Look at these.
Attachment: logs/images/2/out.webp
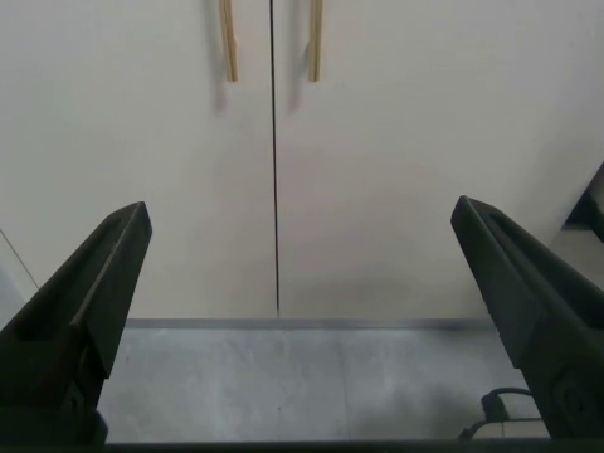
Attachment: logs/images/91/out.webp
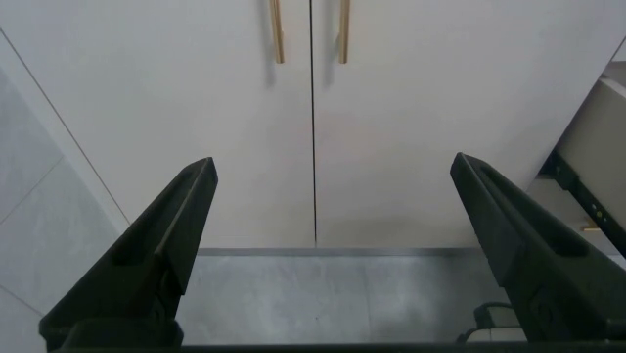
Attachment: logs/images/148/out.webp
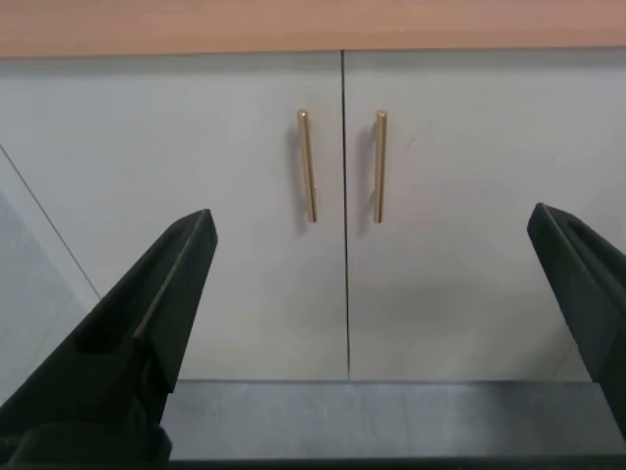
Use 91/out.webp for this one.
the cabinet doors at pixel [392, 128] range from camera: 47 centimeters
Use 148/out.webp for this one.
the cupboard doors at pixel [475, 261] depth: 56 centimeters
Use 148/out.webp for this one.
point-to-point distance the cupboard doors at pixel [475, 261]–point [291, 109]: 33 centimeters
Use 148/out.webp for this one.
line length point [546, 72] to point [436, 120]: 11 centimeters
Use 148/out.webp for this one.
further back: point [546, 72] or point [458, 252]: point [458, 252]
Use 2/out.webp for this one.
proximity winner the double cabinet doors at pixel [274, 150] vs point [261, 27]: point [261, 27]
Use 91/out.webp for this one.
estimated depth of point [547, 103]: 45 centimeters
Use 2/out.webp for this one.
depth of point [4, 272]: 57 centimeters
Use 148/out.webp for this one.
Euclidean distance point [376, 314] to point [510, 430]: 44 centimeters
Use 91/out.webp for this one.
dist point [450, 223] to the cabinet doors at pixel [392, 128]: 28 centimeters
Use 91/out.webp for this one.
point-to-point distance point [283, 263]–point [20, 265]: 49 centimeters
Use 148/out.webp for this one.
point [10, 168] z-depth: 50 centimeters
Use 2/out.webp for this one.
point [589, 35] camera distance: 40 centimeters
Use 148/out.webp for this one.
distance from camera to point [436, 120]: 42 centimeters
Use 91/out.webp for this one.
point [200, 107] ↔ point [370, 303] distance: 54 centimeters
